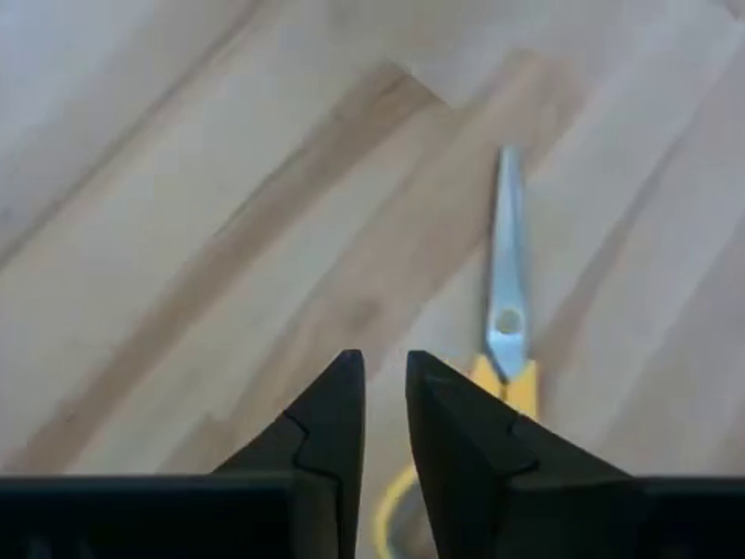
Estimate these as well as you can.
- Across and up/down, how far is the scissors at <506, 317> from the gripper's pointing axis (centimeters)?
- Go 6.2 cm to the right and 3.3 cm down.
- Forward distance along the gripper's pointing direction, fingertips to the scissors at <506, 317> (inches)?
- Approximately 4.1 in.
